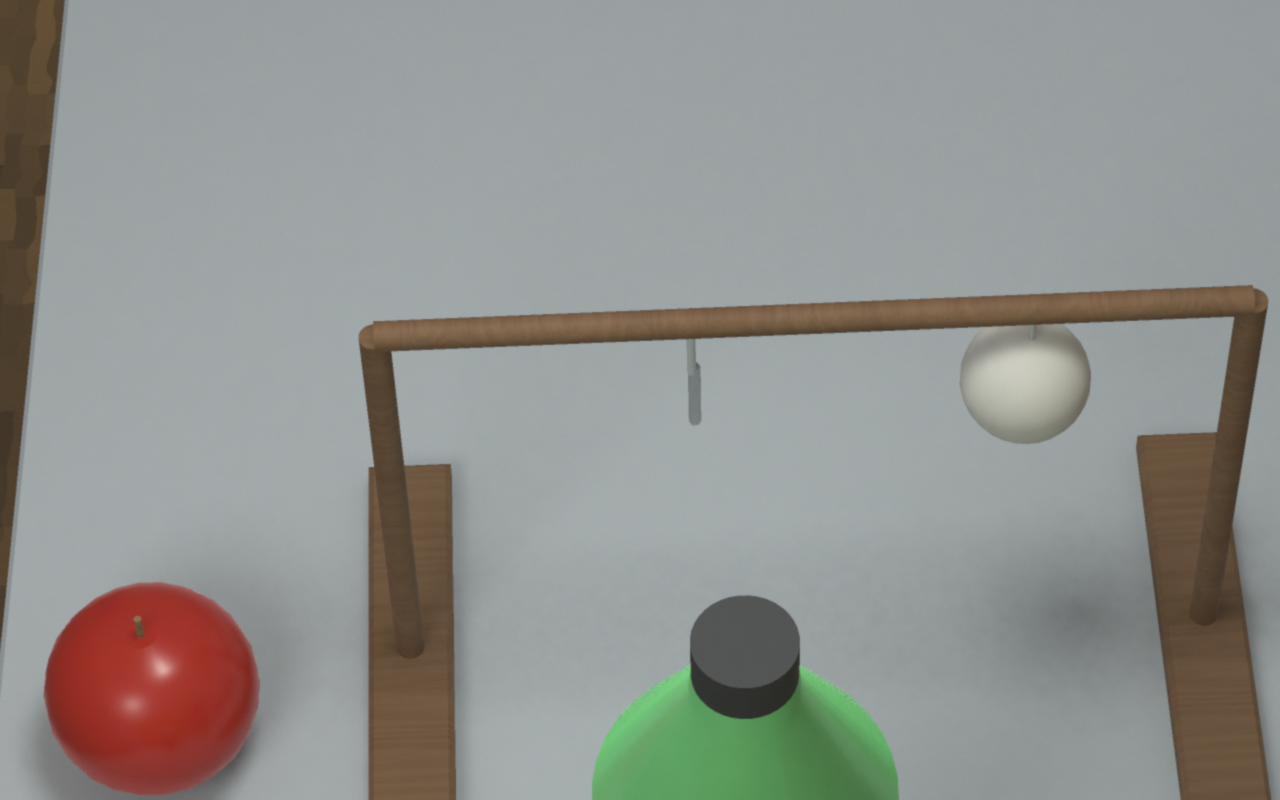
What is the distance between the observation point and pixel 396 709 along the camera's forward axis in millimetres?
1509

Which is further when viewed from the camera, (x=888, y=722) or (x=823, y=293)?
(x=823, y=293)

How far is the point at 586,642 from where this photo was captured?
1.538 m

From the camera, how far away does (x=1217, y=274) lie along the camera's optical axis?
1.630 m

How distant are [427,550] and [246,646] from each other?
0.093m

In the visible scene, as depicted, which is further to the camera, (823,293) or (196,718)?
(823,293)

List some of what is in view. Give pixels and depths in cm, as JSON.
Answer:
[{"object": "ball", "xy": [1025, 381], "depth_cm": 138.5}]

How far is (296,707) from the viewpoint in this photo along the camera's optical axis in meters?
1.525

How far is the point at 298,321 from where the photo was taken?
63.99 inches

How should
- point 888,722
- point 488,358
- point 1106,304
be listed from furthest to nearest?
point 488,358 → point 888,722 → point 1106,304

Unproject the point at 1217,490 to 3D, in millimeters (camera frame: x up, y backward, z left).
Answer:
(-31, -1456, -195)

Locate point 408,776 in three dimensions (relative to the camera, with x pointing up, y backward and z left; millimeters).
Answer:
(-131, -1493, 80)

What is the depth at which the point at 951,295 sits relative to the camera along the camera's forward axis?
1.626m

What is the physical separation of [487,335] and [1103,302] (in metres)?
0.197

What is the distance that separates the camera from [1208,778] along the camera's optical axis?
1.486m

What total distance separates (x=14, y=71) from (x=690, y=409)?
122.2 cm

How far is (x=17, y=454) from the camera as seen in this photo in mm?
2393

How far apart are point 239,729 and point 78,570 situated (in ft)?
0.391
